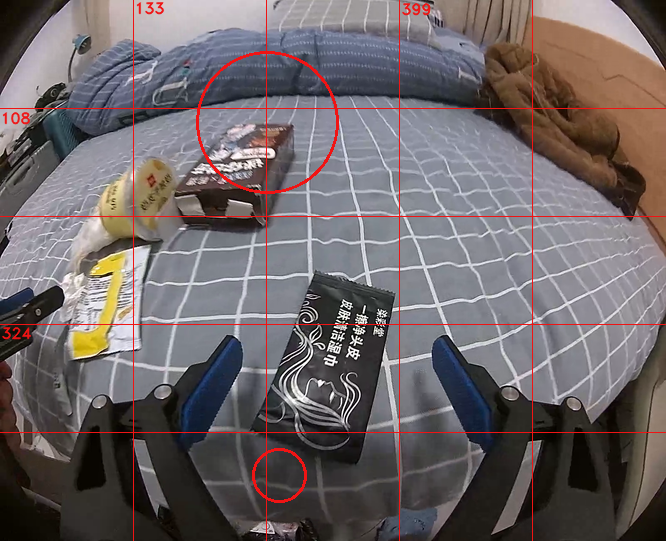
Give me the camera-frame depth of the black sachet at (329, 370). 13.8 cm
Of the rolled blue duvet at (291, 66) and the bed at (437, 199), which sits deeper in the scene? the rolled blue duvet
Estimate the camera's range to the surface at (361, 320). 16.4 cm
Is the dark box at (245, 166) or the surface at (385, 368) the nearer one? the surface at (385, 368)
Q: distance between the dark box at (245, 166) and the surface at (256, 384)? 18.2 cm
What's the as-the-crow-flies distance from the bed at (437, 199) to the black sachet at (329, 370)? 22.2 cm
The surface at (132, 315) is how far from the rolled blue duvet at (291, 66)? 71.3 cm
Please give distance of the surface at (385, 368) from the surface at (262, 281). 10.6 cm
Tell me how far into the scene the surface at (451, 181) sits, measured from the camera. 29.6 cm
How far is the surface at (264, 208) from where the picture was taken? 21.3 cm
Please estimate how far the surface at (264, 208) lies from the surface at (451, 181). 23.4 cm
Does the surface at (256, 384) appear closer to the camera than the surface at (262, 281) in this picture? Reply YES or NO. YES
